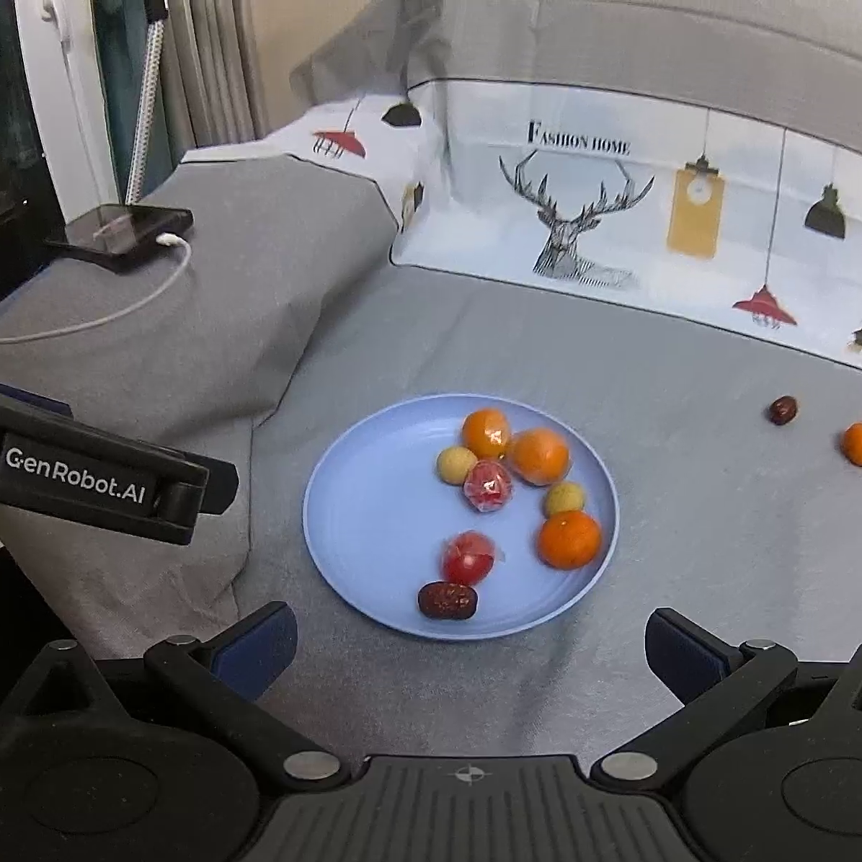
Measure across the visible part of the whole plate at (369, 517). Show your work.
Physical size ≈ 19.7 cm
Edges: (302, 517), (618, 517)
Apparent size = 618 − 302 = 316 px
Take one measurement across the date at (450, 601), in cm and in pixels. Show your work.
Physical size ≈ 3.4 cm
Edges: (417, 600), (477, 602)
Apparent size = √((477 − 417)² + (602 − 600)²) = 60 px
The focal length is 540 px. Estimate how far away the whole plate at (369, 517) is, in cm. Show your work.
Depth = focal length × physical size / apparent size = 540 × 19.7 / 316 = 33.7 cm
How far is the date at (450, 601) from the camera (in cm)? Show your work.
Depth = focal length × physical size / apparent size = 540 × 3.4 / 60 = 30.6 cm
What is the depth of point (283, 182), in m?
0.43
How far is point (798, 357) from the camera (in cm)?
48.5
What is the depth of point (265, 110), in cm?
85.6
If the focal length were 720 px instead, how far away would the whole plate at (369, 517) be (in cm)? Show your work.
Depth = focal length × physical size / apparent size = 720 × 19.7 / 316 = 44.9 cm
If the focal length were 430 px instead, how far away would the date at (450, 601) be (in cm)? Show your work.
Depth = focal length × physical size / apparent size = 430 × 3.4 / 60 = 24.4 cm
